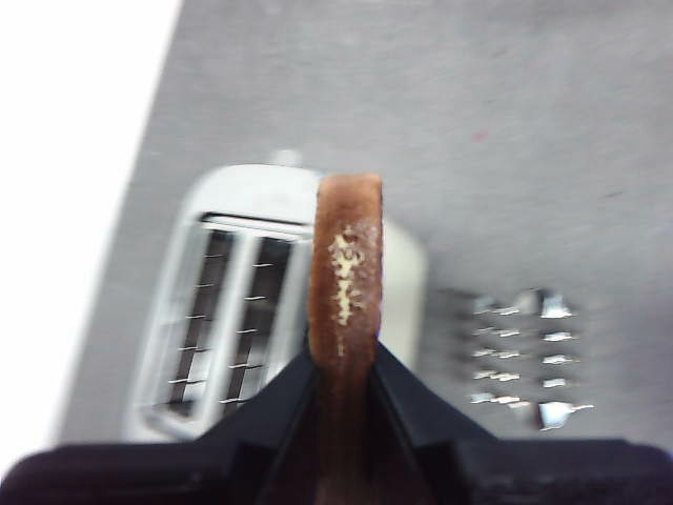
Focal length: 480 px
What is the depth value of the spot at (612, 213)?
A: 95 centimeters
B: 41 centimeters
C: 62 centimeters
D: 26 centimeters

B

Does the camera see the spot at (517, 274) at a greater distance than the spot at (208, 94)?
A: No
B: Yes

A

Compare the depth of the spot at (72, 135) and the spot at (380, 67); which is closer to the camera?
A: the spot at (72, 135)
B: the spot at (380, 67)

B

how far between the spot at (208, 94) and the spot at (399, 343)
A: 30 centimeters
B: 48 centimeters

B

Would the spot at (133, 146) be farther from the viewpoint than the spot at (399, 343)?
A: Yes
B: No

A

